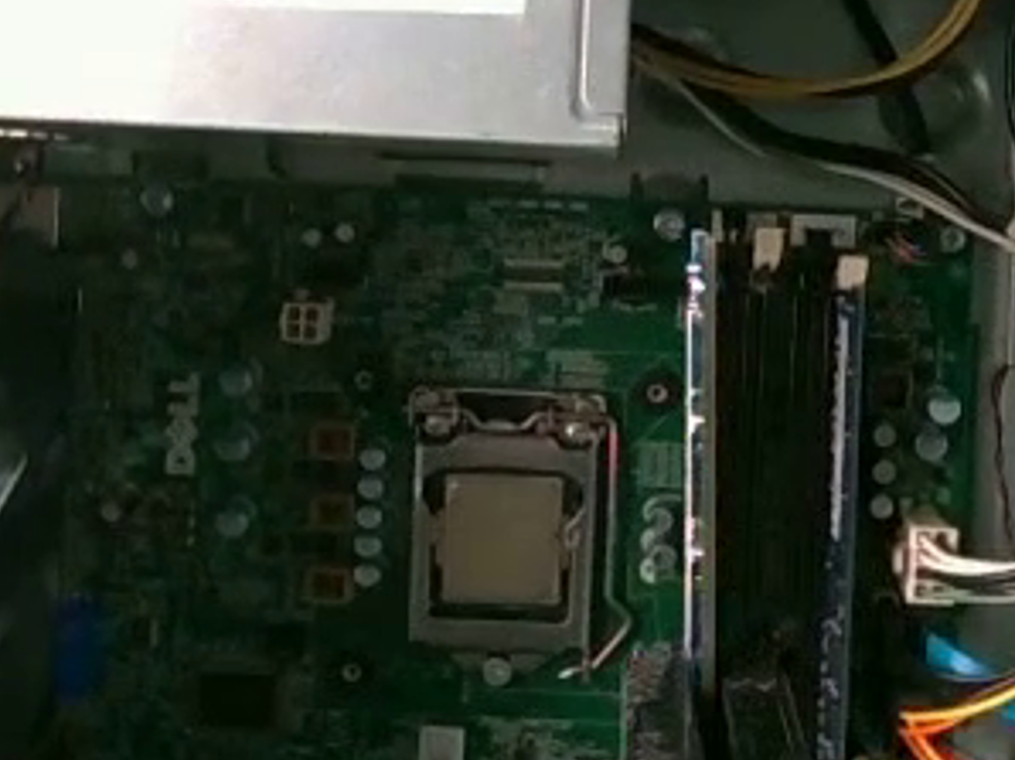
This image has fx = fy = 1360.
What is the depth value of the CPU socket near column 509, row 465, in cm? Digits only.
34.2
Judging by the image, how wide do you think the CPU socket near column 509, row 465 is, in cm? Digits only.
4.6
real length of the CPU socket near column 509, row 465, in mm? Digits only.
67
